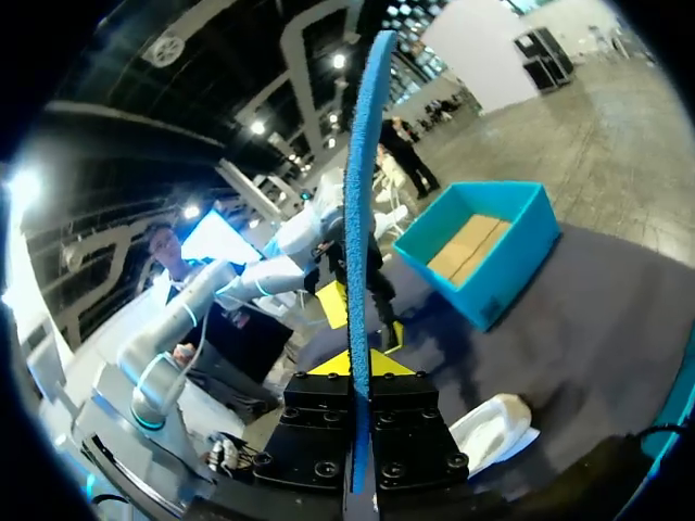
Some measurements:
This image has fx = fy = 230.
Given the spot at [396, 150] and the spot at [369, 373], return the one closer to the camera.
spot at [369, 373]
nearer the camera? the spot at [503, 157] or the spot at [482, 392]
spot at [482, 392]
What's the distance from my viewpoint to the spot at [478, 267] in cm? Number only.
35.4
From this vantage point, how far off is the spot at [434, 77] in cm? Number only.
476.7
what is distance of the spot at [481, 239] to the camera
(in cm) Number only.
60.1
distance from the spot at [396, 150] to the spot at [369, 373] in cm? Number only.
350.5
